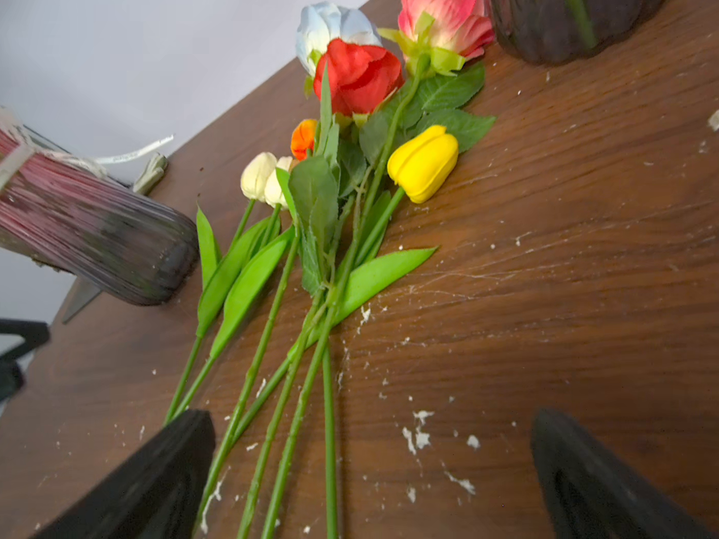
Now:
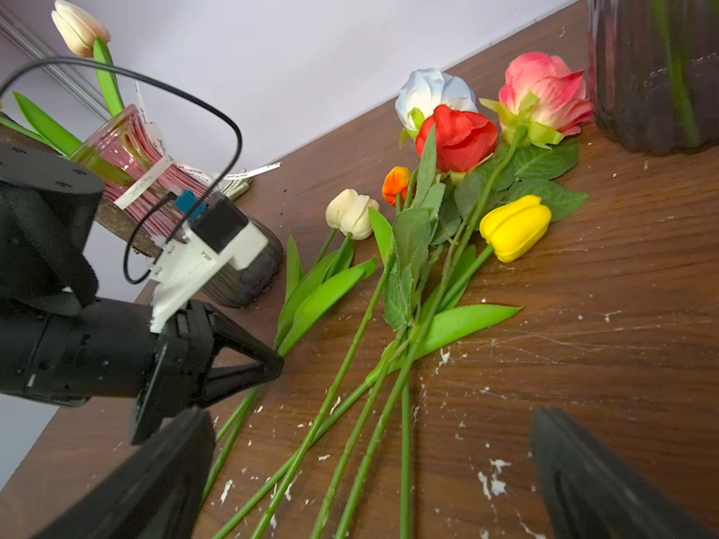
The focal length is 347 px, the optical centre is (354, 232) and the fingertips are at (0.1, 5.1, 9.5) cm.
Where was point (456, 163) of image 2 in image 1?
[359, 105]
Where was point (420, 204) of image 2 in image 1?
[321, 153]
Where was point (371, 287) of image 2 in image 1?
[288, 255]
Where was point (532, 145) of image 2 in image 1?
[437, 74]
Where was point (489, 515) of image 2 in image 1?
[415, 471]
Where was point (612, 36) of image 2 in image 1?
out of view
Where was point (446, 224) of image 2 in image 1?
[353, 172]
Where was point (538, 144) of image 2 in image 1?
[443, 72]
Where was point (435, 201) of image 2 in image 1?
[333, 145]
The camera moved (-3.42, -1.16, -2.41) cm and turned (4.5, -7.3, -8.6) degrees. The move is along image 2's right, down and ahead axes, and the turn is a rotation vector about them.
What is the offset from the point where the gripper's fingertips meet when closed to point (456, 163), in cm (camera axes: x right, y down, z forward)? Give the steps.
In image 1: (359, 105)
Lens distortion: small
Without the rotation = (359, 105) rotated by (-4.5, 7.3, 8.6) degrees = (420, 139)
Disparity in x = 420 - 456 = -36 px
Pixels from centre = 420 - 354 = 66 px
Depth = (focal length * move right - pixels from centre * move ahead) / disparity = (347 * (-3.42) - 66 * (-2.41)) / (-36) = (-1186.74 - (-159.06)) / (-36) = -1027.68 / (-36) = 28.5 cm
Right of the camera: about 8.3 cm
Down from the camera: about -5.2 cm
From the fingertips = (right, down, depth) - fingertips = (8.3, -5.2, 28.5) - (0.1, 5.1, 9.5) = (8.2, -10.3, 19.0) cm
Between the fingers? no
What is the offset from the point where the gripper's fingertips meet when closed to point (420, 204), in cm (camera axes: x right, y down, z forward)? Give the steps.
In image 1: (321, 153)
Lens distortion: small
Without the rotation = (321, 153) rotated by (-4.5, 7.3, 8.6) degrees = (375, 181)
Disparity in x = 375 - 420 = -45 px
Pixels from centre = 375 - 354 = 21 px
Depth = (focal length * move right - pixels from centre * move ahead) / disparity = (347 * (-3.42) - 21 * (-2.41)) / (-45) = (-1186.74 - (-50.61)) / (-45) = -1136.13 / (-45) = 25.2 cm
Right of the camera = (x - centre x) * depth / focal length = (420 - 354) * 25.2 / 347 = 4.8 cm
Down from the camera = (y - centre y) * depth / focal length = (204 - 232) * 25.2 / 347 = -2.0 cm
From the fingertips = (right, down, depth) - fingertips = (4.8, -2.0, 25.2) - (0.1, 5.1, 9.5) = (4.7, -7.1, 15.7) cm
Between the fingers? no
